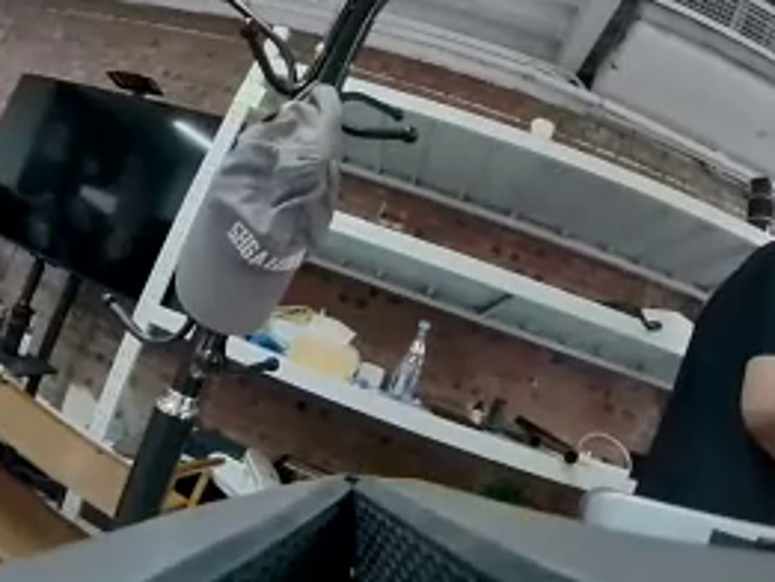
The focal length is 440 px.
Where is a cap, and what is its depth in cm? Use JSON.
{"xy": [265, 215], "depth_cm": 39.4}
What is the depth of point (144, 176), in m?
1.511
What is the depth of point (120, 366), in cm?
114.4
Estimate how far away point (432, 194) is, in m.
1.803
